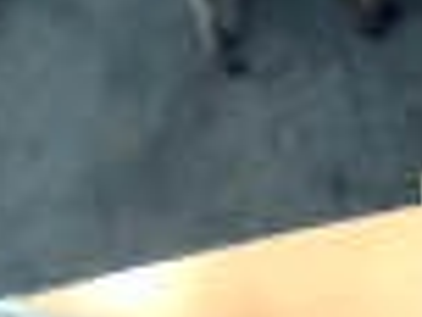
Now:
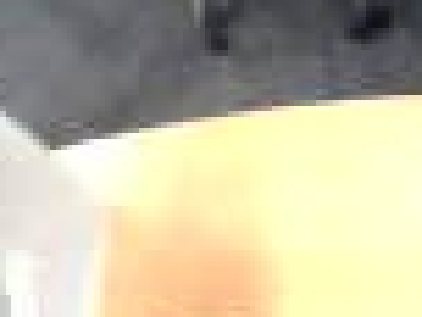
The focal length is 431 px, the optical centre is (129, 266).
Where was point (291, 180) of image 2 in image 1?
[275, 314]
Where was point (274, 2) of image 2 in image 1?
[281, 14]
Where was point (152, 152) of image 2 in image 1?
[156, 285]
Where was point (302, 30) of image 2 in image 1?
[314, 38]
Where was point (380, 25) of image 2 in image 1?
[392, 17]
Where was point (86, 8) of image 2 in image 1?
[100, 49]
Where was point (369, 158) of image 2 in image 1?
[344, 289]
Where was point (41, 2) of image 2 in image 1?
[57, 49]
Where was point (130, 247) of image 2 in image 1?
out of view
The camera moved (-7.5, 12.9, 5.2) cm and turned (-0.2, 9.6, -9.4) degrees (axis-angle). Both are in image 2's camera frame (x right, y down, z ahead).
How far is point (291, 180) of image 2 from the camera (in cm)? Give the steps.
In image 1: (275, 314)
Lens distortion: too large to triangulate
Depth by eye ≈ 34.2 cm
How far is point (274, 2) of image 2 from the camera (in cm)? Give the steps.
In image 1: (281, 14)
Lens distortion: too large to triangulate
Depth by eye ≈ 130.8 cm
